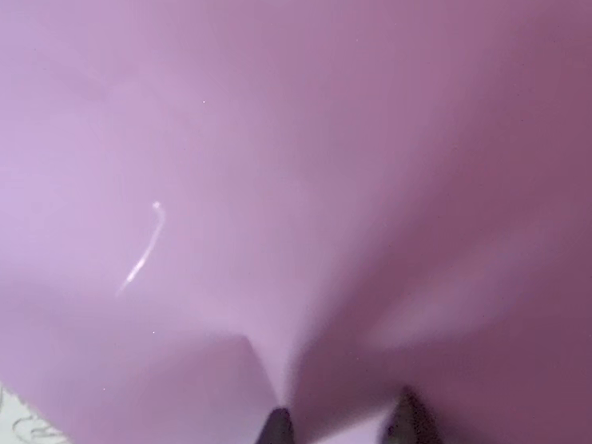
Query: What's the depth to the point at (266, 389)?
A) 2.1 inches
B) 4.3 inches
C) 3.0 inches
Result: B
Query: At what distance from the camera does the point at (394, 424) appear?
A) 1.2 inches
B) 3.9 inches
C) 2.1 inches
D) 7.2 inches
Result: B
Query: How far is the point at (470, 290) from where the picture was taken?
A) 2.1 inches
B) 1.4 inches
C) 3.2 inches
Result: C
Query: What distance is the point at (112, 89) from the camera at?
A) 1.6 inches
B) 3.1 inches
C) 6.2 inches
D) 12.2 inches
Result: B
Query: quick q: the point at (472, 432) under 2 inches from the cam?
A) Yes
B) No
Result: B
Query: Give me the range from the camera to the point at (26, 69).
A) 5.1 inches
B) 3.2 inches
Result: B
